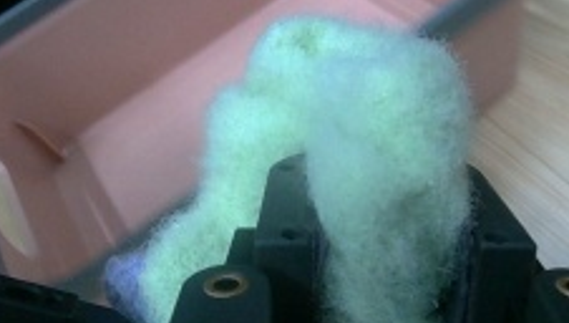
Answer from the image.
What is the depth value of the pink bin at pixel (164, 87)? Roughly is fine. 37 centimetres.
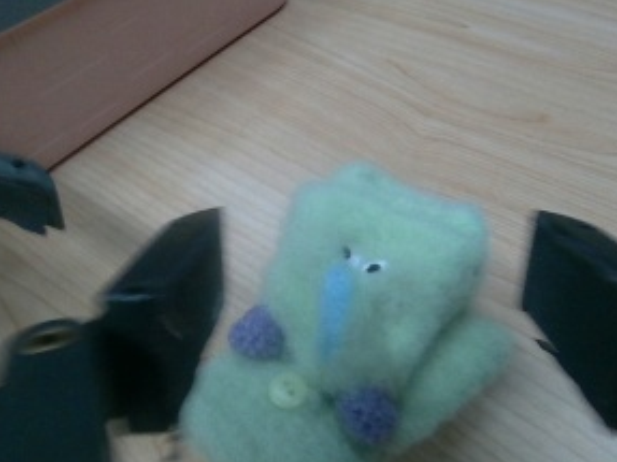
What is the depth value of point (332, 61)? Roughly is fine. 28 centimetres.
